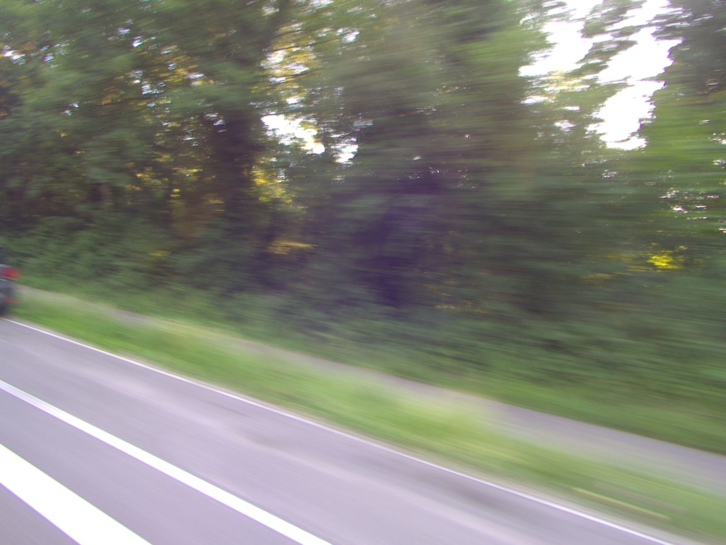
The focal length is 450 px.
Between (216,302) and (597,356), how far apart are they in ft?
32.1

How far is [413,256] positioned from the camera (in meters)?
12.0

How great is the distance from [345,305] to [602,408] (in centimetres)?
600

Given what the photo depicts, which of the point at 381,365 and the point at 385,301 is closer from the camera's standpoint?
the point at 381,365

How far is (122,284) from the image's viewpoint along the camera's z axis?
14.8 metres

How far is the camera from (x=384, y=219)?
1170 centimetres

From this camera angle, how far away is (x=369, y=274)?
1090 cm

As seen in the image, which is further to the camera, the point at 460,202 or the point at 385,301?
the point at 385,301

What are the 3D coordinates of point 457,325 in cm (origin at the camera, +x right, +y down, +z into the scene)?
(197, 108, 936)

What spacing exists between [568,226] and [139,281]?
1379 cm

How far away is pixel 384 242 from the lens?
11490 millimetres

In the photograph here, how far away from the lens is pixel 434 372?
337 inches

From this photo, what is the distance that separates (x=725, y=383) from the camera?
23.9ft

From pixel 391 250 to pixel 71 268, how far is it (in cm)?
1390

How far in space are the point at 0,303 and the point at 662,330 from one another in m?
12.4

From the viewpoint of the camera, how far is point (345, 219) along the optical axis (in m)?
10.4

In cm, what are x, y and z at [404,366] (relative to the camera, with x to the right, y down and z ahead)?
(82, 181, 894)

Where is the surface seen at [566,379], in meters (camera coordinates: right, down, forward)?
(4.05, 2.05, 8.98)

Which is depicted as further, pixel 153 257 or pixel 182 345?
pixel 153 257

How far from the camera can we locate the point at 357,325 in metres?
10.6

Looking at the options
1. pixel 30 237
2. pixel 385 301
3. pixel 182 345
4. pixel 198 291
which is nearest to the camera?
pixel 182 345

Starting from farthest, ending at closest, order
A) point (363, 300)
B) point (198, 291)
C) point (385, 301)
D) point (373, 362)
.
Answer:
point (198, 291) → point (385, 301) → point (363, 300) → point (373, 362)

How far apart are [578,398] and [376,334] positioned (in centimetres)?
425
